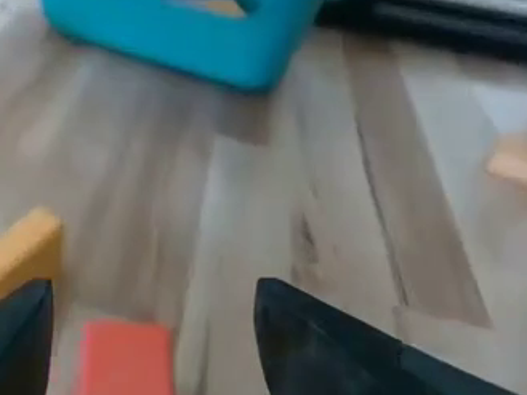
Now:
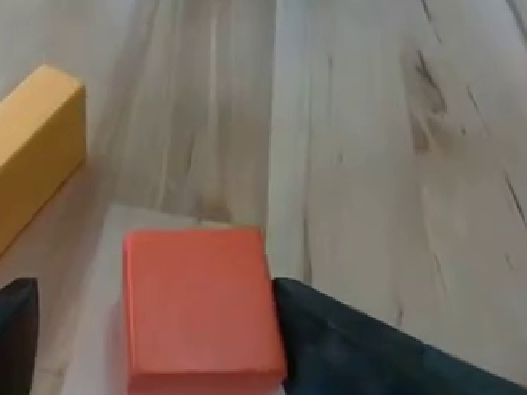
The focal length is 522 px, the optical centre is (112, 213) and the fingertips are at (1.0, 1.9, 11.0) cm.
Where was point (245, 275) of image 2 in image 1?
[160, 357]
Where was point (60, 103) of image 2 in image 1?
[45, 234]
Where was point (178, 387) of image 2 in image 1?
out of view
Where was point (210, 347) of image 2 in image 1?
out of view
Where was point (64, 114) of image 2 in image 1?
[49, 240]
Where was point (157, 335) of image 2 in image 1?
[103, 388]
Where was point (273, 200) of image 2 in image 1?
[187, 312]
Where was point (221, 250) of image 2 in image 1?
[148, 338]
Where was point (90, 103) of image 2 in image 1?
[66, 234]
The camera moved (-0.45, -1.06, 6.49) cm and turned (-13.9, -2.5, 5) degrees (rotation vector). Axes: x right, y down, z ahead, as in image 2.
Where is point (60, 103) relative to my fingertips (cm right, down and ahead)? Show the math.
In image 1: (45, 234)
Lens distortion: small
With the camera's turn undone = (45, 234) rotated by (13.9, 2.5, -5) degrees = (64, 111)
Shift in y = 111 − 103 = 8 px, too small to triangulate
Depth ≈ 12.6 cm
Right of the camera = (x − centre x) × depth / focal length = (60 − 112) × 12.6 / 522 = -1.3 cm
Down from the camera = (y − centre y) × depth / focal length = (103 − 213) × 12.6 / 522 = -2.7 cm
Offset = (right, down, depth) − fingertips = (-1.3, -2.7, 12.6) − (1.0, 1.9, 11.0) = (-2.3, -4.6, 1.6) cm
Between the fingers? no
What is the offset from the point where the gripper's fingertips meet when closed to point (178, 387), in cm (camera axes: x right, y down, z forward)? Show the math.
In image 1: out of view, so can't triangulate
Depth ≈ 9.9 cm
Right of the camera = (x − centre x) × depth / focal length = (178 − 112) × 9.9 / 522 = 1.3 cm
Down from the camera = (y − centre y) × depth / focal length = (387 − 213) × 9.9 / 522 = 3.3 cm
Offset = (right, down, depth) − fingertips = (1.3, 3.3, 9.9) − (1.0, 1.9, 11.0) = (0.3, 1.4, -1.1) cm
Between the fingers? yes
